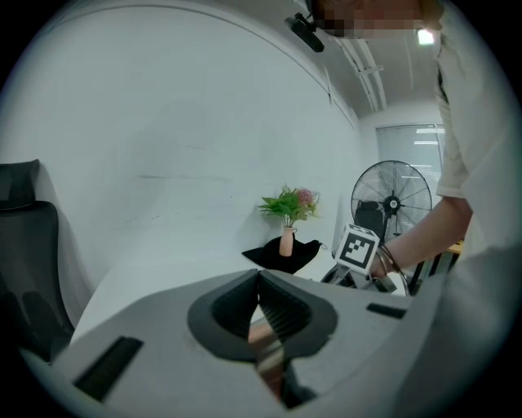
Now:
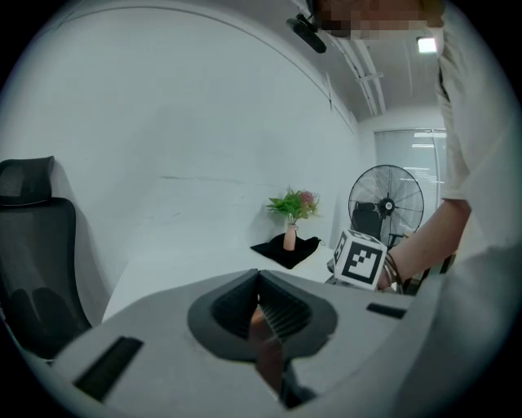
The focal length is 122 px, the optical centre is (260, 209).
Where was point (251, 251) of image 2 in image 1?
[243, 257]
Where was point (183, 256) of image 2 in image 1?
[167, 263]
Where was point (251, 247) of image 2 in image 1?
[243, 253]
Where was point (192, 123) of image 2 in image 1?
[173, 117]
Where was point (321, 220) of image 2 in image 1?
[322, 221]
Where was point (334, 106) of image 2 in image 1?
[334, 101]
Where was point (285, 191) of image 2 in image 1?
[280, 189]
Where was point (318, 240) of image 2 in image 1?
[319, 244]
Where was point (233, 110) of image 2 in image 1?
[220, 102]
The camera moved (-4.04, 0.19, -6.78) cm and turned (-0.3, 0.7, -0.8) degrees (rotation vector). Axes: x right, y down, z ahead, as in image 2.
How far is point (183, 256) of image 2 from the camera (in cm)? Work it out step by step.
Match in image 1: (167, 263)
Lens distortion: too large to triangulate
Estimated depth ≈ 42.4 cm
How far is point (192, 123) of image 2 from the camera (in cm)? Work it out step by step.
Match in image 1: (173, 117)
Lens distortion: too large to triangulate
Estimated depth ≈ 37.7 cm
